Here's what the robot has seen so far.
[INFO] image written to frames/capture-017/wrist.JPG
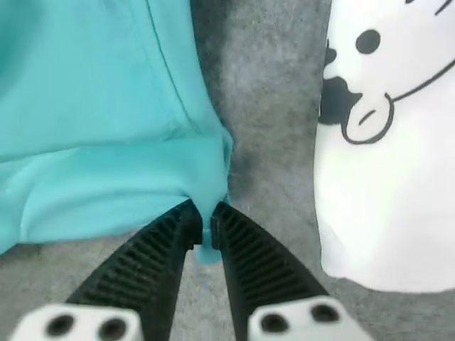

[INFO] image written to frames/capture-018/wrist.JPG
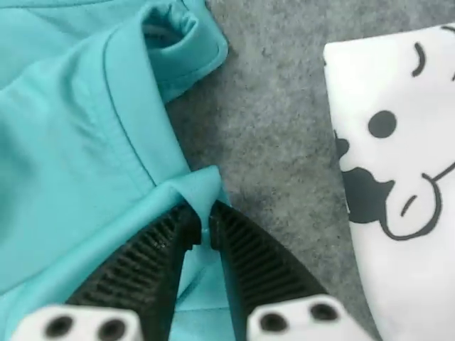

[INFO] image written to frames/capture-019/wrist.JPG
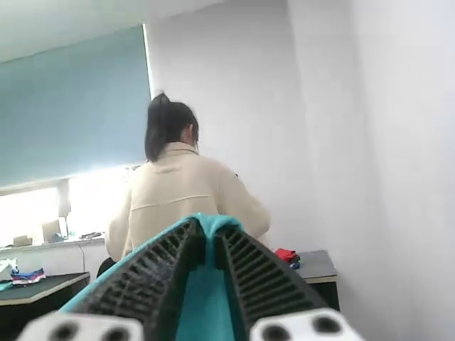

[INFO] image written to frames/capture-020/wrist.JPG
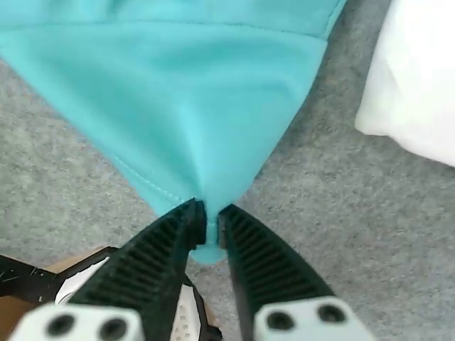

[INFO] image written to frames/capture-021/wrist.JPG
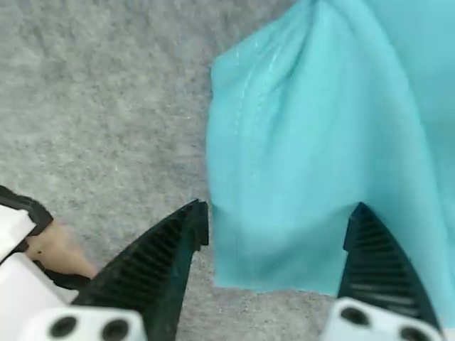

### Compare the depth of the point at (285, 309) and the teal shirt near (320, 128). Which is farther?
The point at (285, 309)

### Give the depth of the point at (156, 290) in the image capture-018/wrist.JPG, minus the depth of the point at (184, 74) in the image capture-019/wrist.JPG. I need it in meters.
-1.969 metres

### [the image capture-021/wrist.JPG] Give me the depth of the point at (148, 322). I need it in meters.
Approximately 0.077 metres

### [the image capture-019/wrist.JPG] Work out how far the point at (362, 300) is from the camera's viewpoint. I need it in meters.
Approximately 1.698 metres

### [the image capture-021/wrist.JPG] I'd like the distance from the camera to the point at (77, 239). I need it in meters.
Approximately 0.154 metres

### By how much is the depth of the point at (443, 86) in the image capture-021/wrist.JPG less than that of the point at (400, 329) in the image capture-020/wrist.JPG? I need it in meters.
0.140 metres

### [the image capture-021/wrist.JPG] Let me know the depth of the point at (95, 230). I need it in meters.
Approximately 0.150 metres

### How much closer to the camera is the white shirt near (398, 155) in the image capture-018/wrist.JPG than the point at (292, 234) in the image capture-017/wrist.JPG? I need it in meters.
0.068 metres

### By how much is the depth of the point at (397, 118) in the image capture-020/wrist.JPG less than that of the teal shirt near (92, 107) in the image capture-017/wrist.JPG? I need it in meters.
0.025 metres

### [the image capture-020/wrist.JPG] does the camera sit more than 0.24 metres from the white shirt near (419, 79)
No

